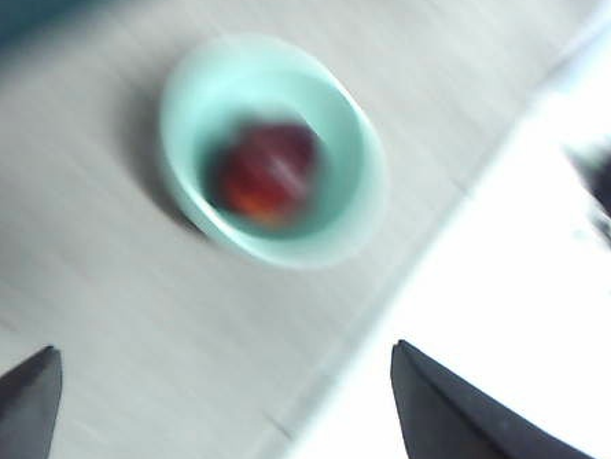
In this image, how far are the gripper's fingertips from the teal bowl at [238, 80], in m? About 0.280 metres
